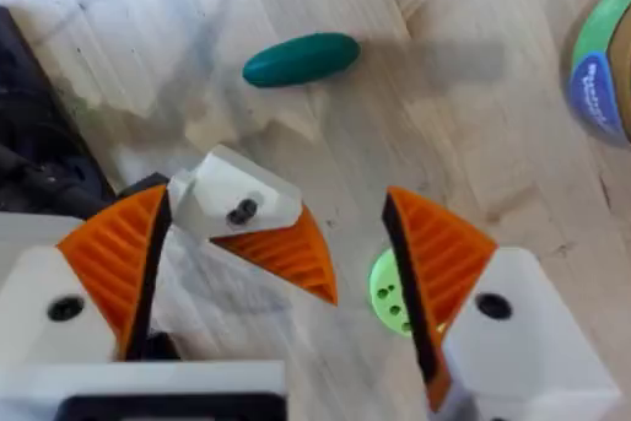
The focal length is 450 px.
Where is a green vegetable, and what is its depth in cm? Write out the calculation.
Position in the image: (300, 59)
Opposite edges: (242, 75), (360, 45)
Size in the image = sqrt((360 - 242)^2 + (75 - 45)^2) = 122 px
Actual size ≈ 9.0 cm
Depth = focal length * actual size / size in the image = 450 * 9.0 / 122 = 33.2 cm
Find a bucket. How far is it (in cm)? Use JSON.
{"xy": [614, 64], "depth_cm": 24.9}
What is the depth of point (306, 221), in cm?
22.8
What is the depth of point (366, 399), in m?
0.43
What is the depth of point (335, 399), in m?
0.44
